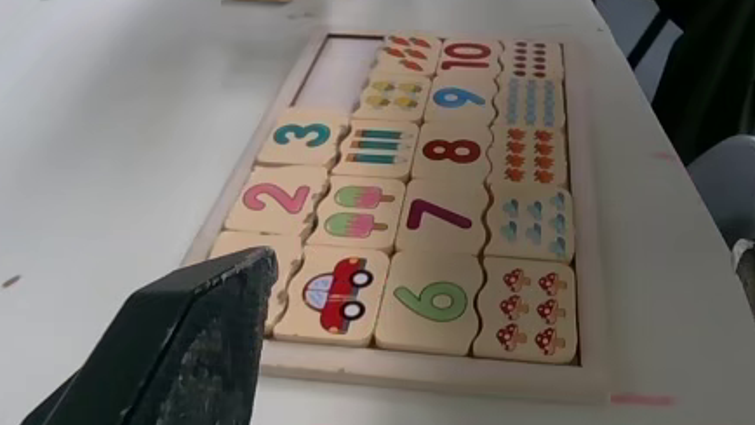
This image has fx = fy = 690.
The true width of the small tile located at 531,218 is 28 mm.
